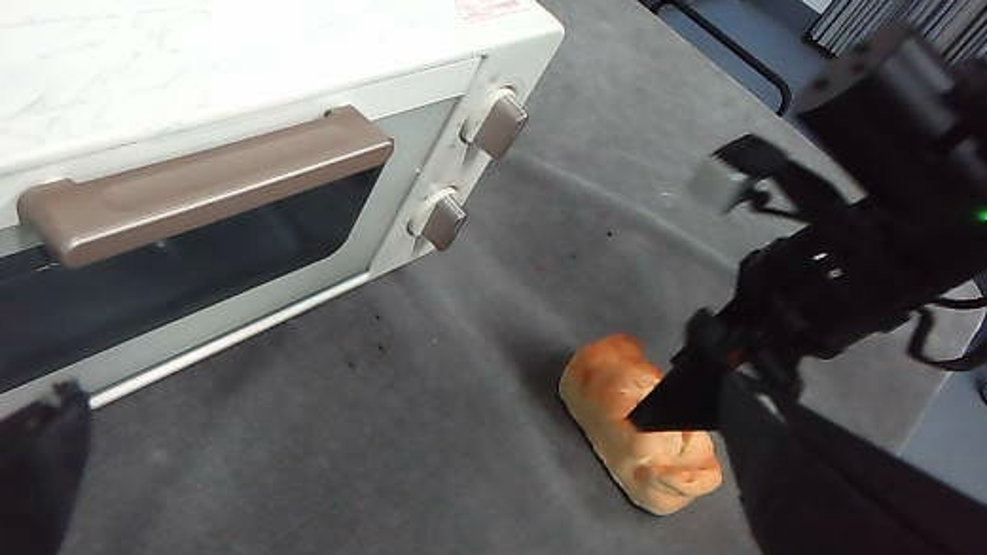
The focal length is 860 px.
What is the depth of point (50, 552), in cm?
11.1
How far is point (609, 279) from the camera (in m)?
0.646
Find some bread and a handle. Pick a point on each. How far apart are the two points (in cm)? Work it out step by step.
Bread: at (662, 470), depth ≈ 47.6 cm
Handle: at (101, 218), depth ≈ 25.7 cm
Gap in the image plane ≈ 27.3 cm
Depth gap = 47.6 − 25.7 = 21.9 cm
Total distance = √(gap in the image plane² + depth gap²) = √(27.3² + 21.9²) = 35.0 cm
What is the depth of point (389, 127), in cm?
39.0
